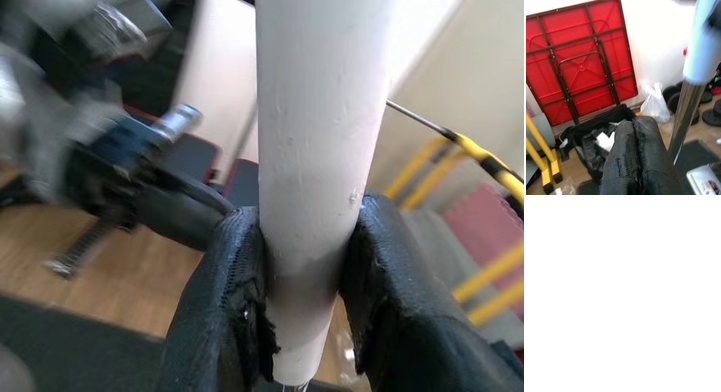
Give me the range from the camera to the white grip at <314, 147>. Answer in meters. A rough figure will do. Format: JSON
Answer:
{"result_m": 0.06}
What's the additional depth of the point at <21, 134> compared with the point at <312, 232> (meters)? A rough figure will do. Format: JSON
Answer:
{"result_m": 0.10}
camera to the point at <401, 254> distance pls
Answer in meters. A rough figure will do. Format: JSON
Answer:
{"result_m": 0.07}
